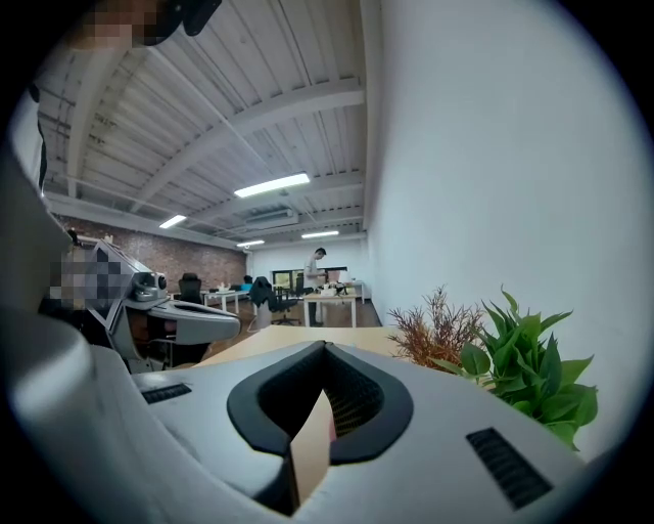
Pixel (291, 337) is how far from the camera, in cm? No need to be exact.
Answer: 81 cm
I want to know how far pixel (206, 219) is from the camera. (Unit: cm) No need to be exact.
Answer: 363 cm
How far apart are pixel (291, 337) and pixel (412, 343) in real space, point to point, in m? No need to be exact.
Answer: 0.70 m
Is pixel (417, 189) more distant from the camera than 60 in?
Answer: no
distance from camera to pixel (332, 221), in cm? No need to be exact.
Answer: 473 cm
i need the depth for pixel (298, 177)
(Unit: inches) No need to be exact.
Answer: 80 in
